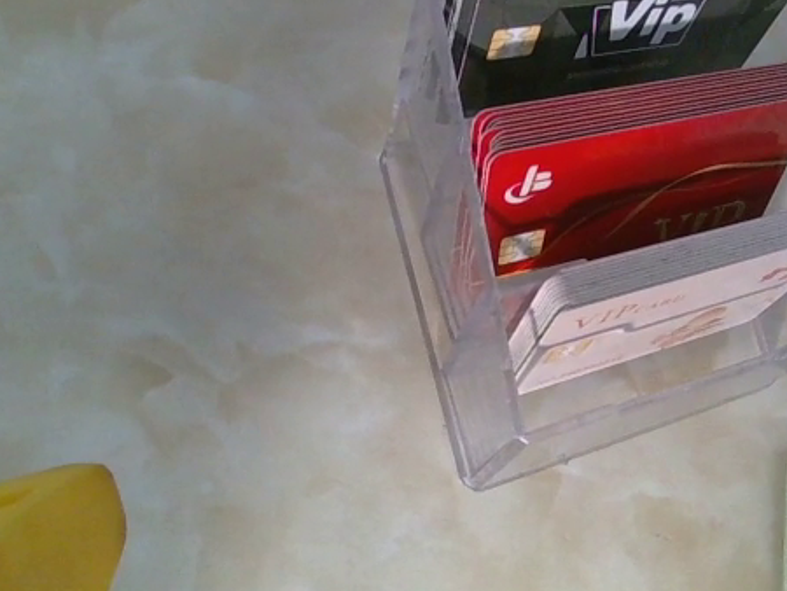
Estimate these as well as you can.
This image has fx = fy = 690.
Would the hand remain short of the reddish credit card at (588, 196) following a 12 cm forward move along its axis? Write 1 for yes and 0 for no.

0

